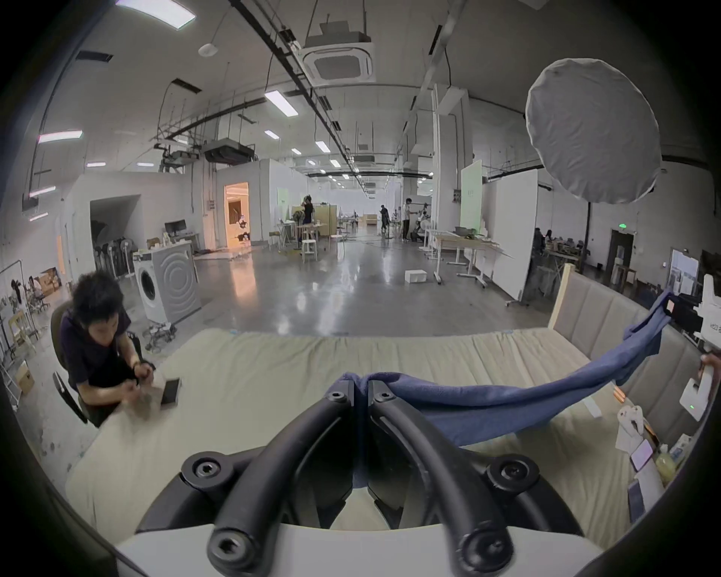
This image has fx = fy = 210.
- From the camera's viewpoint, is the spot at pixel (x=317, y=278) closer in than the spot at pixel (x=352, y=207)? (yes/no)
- Yes.
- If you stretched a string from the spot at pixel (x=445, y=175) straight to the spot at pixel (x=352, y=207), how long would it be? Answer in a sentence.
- The actual distance between the spot at pixel (x=445, y=175) and the spot at pixel (x=352, y=207) is close to 10.1ft.
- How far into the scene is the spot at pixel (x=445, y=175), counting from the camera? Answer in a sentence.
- The distance between the lens and the spot at pixel (x=445, y=175) is 16.0ft.
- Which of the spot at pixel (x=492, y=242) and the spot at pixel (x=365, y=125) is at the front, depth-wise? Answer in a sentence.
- In the comparison between the spot at pixel (x=492, y=242) and the spot at pixel (x=365, y=125), the closer to the camera is the spot at pixel (x=492, y=242).
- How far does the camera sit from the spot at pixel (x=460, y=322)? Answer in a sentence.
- Along the camera's viewing axis, the spot at pixel (x=460, y=322) is 6.6ft out.
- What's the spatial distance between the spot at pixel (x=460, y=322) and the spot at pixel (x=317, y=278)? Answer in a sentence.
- Between the spot at pixel (x=460, y=322) and the spot at pixel (x=317, y=278), the distance is 7.4ft.
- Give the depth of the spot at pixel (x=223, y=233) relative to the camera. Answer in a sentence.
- The spot at pixel (x=223, y=233) lies at roughly 20.0ft from the camera.
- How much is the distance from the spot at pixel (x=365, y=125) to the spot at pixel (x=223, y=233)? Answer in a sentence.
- The distance separating the spot at pixel (x=365, y=125) and the spot at pixel (x=223, y=233) is roughly 19.8ft.
